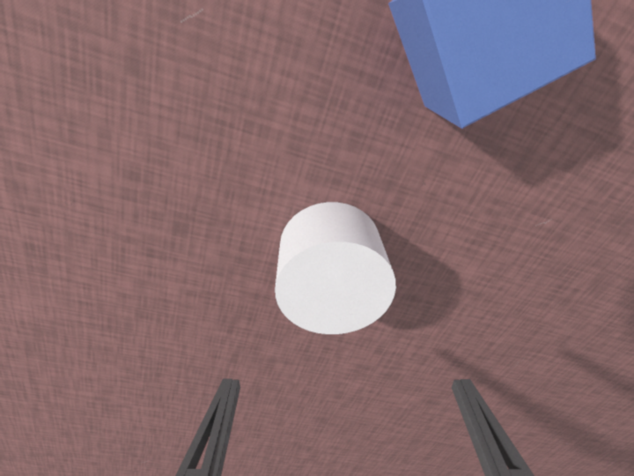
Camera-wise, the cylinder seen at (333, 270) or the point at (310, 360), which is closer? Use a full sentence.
From the camera's viewpoint, the closer of the cylinder seen at (333, 270) and the point at (310, 360) is the cylinder seen at (333, 270).

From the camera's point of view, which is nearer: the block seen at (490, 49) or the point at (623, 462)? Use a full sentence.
In the depth comparison of the block seen at (490, 49) and the point at (623, 462), the closer one is the block seen at (490, 49).

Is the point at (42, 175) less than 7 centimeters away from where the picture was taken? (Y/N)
N

